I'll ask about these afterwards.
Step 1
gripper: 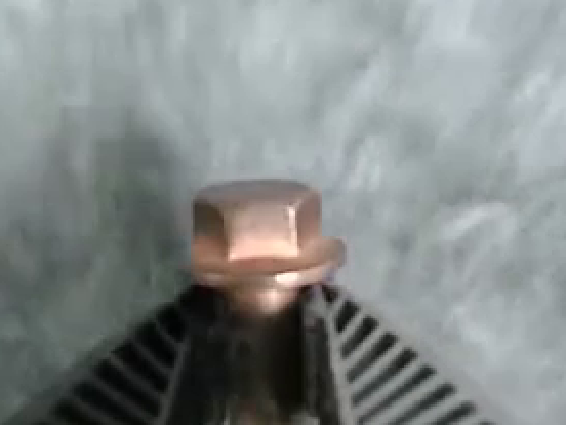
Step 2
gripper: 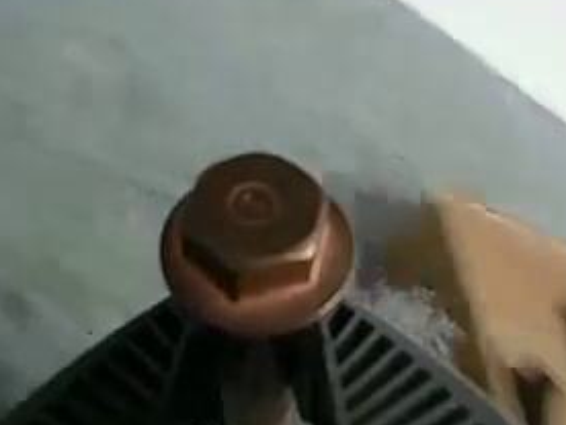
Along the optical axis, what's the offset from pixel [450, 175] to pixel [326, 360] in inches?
-14.4
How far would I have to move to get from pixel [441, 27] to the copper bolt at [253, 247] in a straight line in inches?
18.6
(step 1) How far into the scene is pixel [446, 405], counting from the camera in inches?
4.0
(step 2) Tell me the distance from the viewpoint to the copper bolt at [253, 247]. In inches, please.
4.3
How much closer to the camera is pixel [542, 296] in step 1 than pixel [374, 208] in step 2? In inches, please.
10.3
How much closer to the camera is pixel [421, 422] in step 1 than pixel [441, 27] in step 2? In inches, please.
18.0
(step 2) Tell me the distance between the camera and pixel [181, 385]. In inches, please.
4.5
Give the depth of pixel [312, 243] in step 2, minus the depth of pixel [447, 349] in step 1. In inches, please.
-1.3
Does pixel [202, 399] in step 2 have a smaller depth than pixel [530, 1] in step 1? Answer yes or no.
yes
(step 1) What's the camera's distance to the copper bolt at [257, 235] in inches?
4.5
